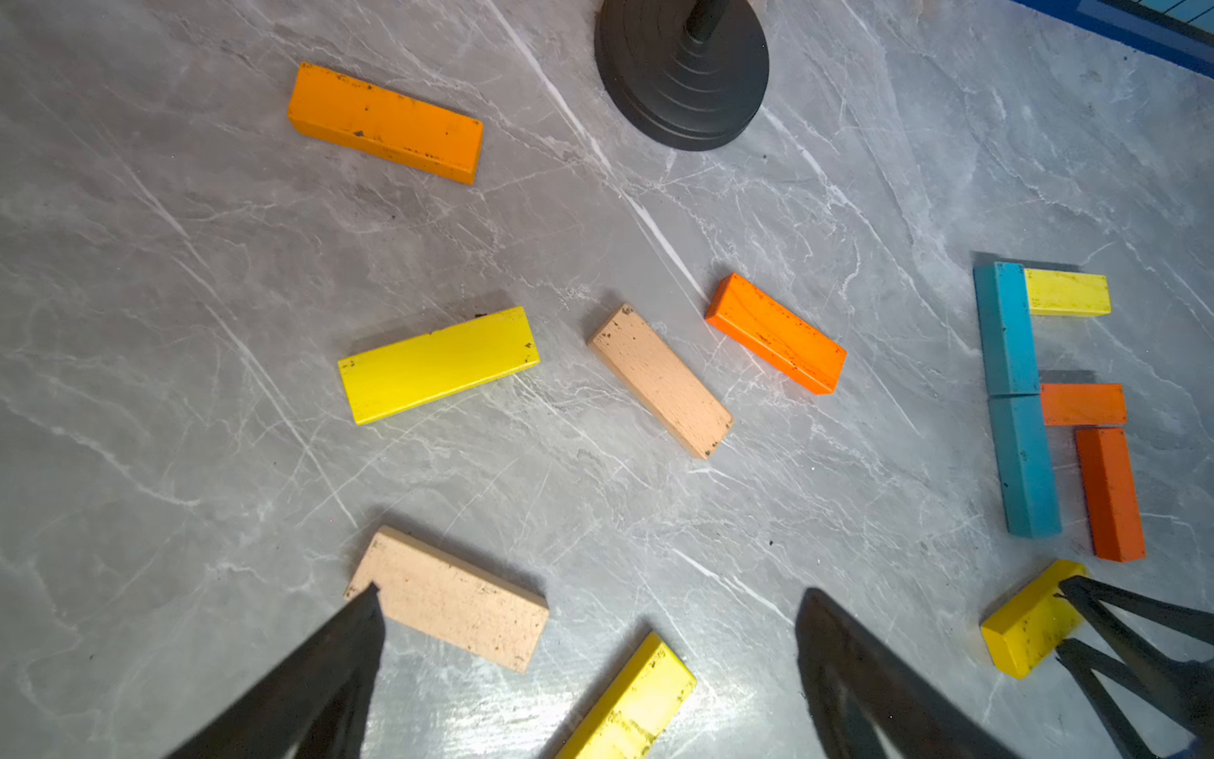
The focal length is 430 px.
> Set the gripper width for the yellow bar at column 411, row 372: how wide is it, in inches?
1.1 inches.
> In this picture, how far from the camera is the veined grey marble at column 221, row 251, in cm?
20.0 centimeters.
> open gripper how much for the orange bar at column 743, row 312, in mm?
32 millimeters.
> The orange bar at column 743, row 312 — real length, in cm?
9.2 centimeters.
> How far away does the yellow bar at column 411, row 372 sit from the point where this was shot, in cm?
20.1 centimeters.
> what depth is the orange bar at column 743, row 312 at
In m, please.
0.250 meters.
